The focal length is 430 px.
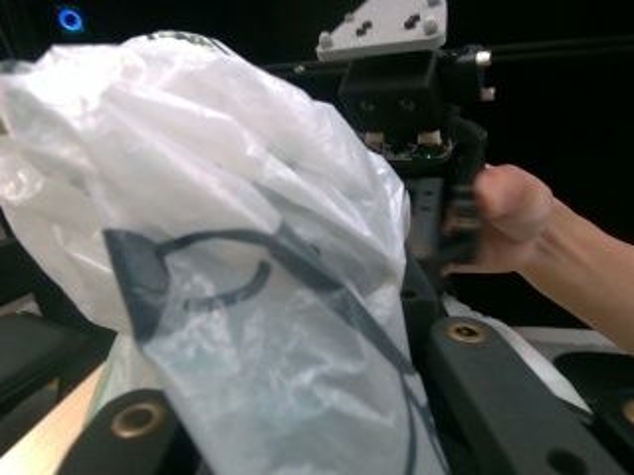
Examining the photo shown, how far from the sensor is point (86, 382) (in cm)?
63.6

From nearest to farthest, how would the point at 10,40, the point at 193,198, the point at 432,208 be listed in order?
the point at 193,198
the point at 432,208
the point at 10,40

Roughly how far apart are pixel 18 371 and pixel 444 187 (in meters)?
1.185

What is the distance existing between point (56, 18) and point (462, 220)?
61.56 inches

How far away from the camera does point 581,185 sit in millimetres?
1170

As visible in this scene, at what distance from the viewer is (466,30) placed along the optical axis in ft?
3.637

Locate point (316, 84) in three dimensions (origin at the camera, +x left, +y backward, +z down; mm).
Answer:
(3, -1206, -431)

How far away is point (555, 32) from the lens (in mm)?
1058

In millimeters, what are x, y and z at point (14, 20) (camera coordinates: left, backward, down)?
(859, -1198, -617)

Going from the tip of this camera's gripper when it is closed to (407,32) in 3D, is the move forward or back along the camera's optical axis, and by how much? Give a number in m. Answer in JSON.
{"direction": "forward", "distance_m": 0.076}

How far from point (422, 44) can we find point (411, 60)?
0.038 ft

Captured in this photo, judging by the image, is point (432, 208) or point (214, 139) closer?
point (214, 139)

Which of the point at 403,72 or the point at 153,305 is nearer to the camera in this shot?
the point at 153,305

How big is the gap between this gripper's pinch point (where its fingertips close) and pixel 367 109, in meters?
0.118

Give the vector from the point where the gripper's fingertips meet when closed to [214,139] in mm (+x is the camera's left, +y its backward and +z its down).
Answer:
(23, 50, -22)

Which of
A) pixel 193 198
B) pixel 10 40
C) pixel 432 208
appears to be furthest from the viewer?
pixel 10 40

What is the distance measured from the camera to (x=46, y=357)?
107.7 cm

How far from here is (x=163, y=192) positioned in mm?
60

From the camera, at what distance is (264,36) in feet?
3.957

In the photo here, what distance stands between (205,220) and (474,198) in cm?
16.1

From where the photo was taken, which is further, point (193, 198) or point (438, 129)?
point (438, 129)

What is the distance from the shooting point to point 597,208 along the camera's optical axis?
46.60 inches

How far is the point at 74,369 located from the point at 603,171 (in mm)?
1517

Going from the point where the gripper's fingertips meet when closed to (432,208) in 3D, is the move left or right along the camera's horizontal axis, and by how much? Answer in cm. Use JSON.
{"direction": "right", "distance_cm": 4.3}

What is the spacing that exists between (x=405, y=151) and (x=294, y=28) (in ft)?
3.632

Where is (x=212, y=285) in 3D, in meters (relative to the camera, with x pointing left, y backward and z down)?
(0.015, -0.062, 0.007)

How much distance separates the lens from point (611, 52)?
3.405 ft
